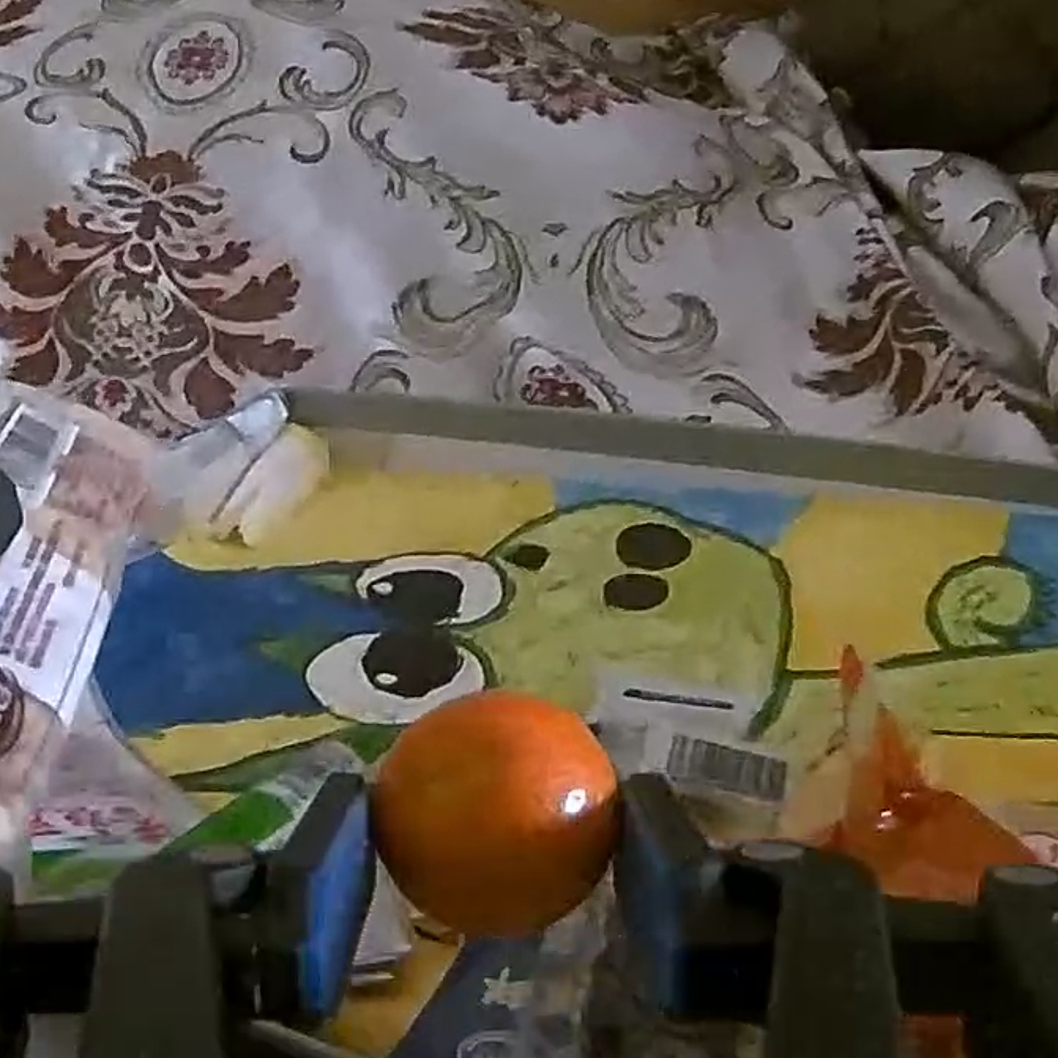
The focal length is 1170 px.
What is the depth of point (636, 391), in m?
0.507
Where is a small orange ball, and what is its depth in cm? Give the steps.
Pixel: (499, 793)
Edge pixels: (393, 876), (603, 750)
Size in the image = √((603 − 393)² + (876 − 750)²) = 245 px
Real size ≈ 2.8 cm
Depth = focal length × real size ÷ size in the image = 1170 × 2.8 ÷ 245 = 13.4 cm
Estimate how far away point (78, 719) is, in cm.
32.2
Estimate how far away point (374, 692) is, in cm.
34.0
